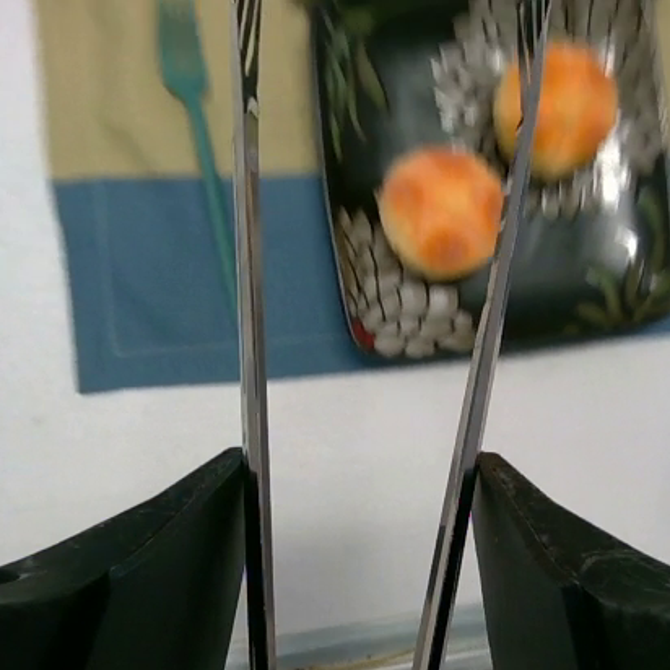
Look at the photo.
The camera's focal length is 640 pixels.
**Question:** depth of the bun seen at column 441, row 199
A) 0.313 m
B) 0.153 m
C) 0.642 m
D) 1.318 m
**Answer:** A

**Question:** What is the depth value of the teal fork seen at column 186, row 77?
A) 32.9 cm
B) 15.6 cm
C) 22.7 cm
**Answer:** A

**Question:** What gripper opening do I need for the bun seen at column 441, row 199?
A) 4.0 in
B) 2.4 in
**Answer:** B

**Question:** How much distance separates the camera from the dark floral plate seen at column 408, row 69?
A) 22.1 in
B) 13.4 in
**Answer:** B

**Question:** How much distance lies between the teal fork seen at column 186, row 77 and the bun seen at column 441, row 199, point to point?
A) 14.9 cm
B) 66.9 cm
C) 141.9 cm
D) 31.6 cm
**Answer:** A

